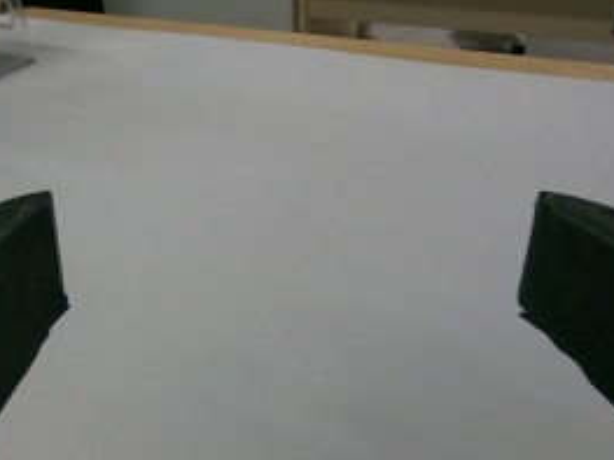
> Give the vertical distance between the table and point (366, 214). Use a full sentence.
Measured up from the table, point (366, 214) is at 0 mm.
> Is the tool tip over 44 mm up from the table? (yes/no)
Yes.
